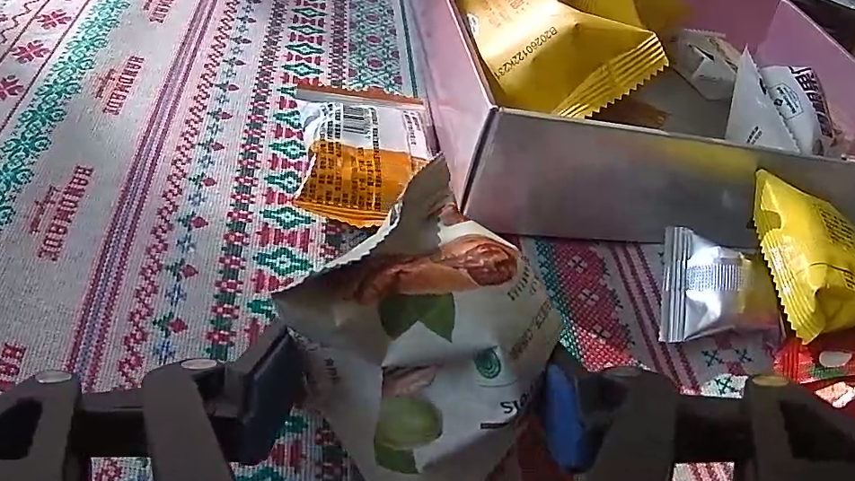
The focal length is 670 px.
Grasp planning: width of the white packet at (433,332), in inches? 2.0 inches
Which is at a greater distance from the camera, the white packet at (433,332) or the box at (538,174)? the box
